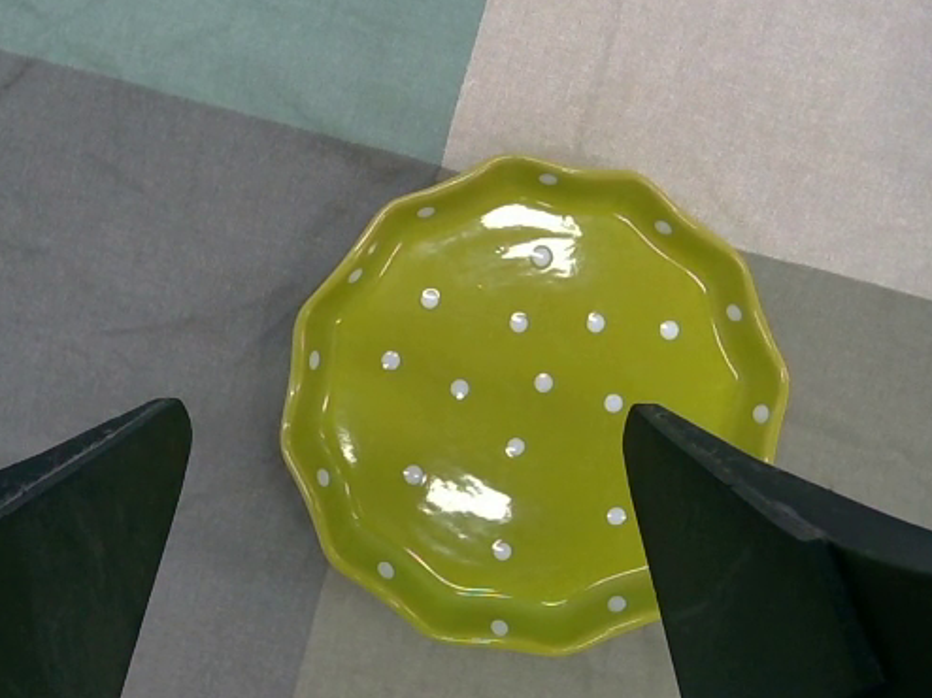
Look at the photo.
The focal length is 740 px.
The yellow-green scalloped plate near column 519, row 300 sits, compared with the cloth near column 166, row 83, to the right in the photo.
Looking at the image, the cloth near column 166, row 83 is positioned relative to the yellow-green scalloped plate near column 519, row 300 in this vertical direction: up.
